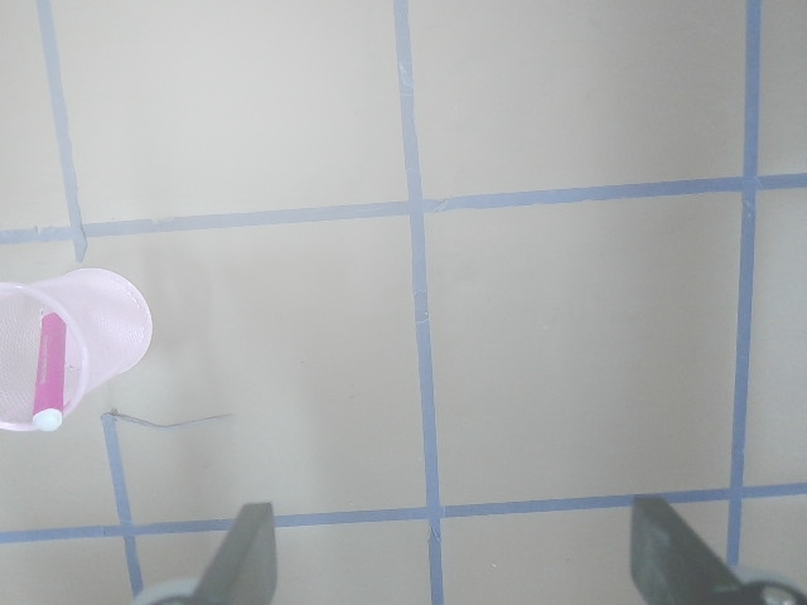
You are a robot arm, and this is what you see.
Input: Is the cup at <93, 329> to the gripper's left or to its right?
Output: left
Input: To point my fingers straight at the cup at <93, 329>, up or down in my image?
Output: up
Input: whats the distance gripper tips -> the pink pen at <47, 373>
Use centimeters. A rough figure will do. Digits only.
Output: 30
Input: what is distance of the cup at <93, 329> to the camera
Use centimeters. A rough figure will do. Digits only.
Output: 36
